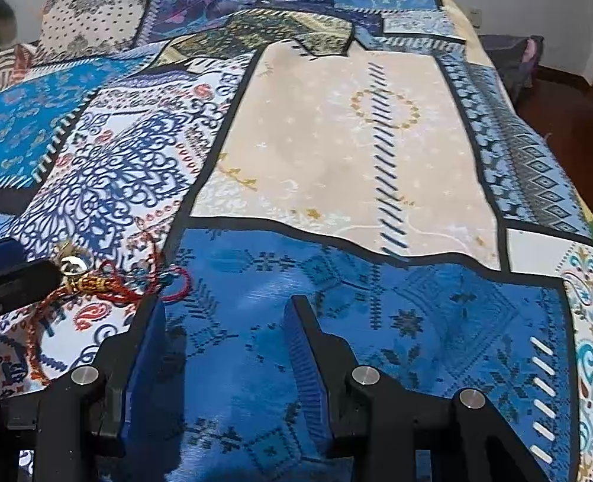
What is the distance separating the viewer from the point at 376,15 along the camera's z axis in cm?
49.7

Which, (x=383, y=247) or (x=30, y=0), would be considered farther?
(x=30, y=0)

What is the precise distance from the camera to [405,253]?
17.1 cm

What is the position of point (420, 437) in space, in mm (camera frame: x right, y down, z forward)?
(31, 46, 74)

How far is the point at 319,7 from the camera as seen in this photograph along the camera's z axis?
0.521 metres

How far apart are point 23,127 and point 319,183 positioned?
0.304 meters

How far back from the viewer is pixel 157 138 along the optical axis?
19.9cm

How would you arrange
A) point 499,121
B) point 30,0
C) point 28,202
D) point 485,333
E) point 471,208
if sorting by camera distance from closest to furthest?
point 485,333, point 471,208, point 28,202, point 499,121, point 30,0

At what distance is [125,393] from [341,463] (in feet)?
0.228

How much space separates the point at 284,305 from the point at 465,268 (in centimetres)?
9.1

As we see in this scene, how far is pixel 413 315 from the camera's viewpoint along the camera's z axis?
14.0cm

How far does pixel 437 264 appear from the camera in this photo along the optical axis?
0.539 feet

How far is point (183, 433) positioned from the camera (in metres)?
0.097

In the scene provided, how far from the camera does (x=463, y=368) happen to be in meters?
0.135

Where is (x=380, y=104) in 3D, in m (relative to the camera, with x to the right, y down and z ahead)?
(0.069, -0.104, 0.268)

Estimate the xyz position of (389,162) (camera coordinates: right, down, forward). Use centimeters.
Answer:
(6.1, -4.9, 22.7)

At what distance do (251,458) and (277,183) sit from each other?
0.438 ft

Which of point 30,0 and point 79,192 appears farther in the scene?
point 30,0

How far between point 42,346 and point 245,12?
46.6cm

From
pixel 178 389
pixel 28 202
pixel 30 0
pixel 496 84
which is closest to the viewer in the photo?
pixel 178 389

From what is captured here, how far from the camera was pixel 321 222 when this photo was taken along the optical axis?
6.92 inches

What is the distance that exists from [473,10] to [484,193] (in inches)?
63.10

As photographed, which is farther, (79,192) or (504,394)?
(79,192)
